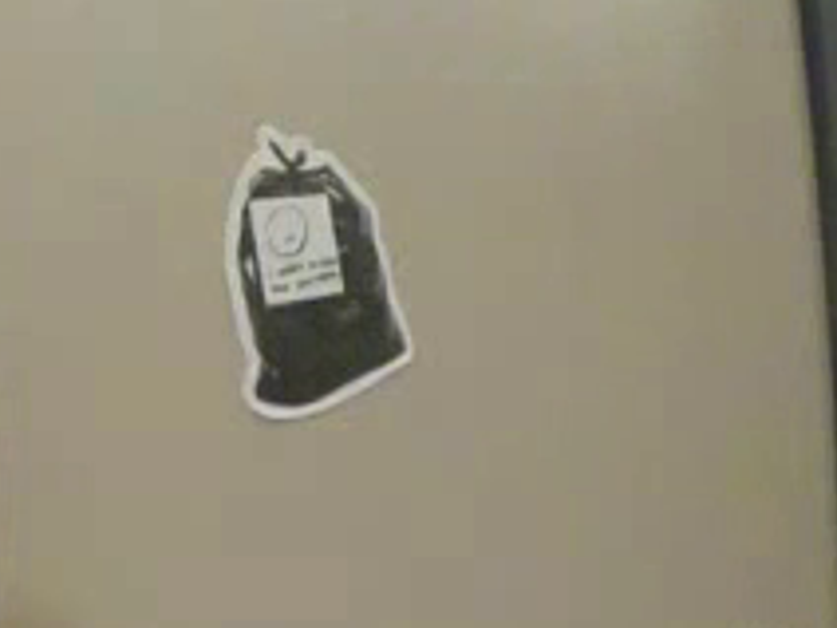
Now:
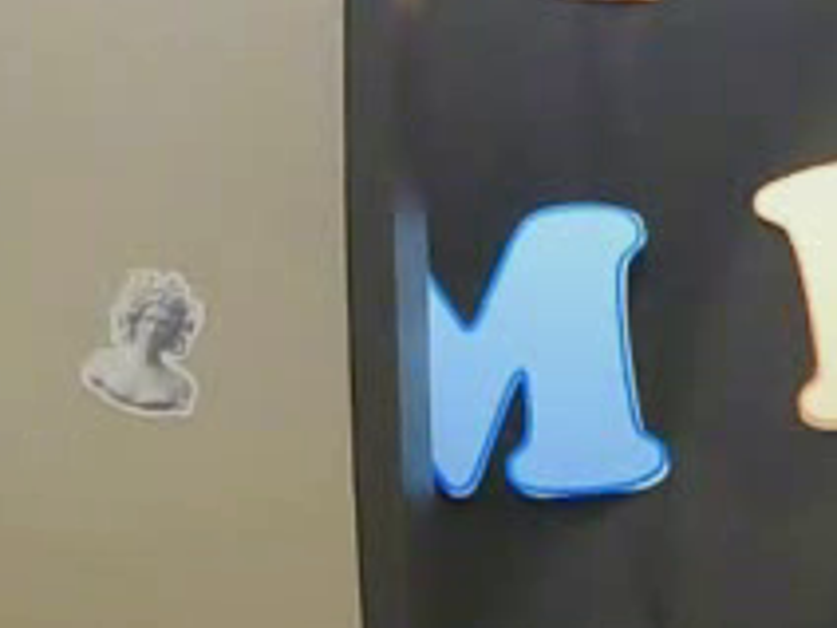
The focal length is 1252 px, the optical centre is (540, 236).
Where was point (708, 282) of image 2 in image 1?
out of view
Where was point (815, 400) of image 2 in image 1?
out of view
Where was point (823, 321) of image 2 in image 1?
out of view
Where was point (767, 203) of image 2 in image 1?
out of view
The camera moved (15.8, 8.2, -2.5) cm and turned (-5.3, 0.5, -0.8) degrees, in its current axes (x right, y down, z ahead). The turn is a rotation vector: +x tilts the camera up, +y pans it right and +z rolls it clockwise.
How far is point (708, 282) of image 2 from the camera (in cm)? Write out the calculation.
Same point in image 1: out of view, so can't triangulate
Depth ≈ 111.3 cm
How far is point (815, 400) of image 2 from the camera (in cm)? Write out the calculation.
Same point in image 1: out of view, so can't triangulate
Depth ≈ 107.5 cm
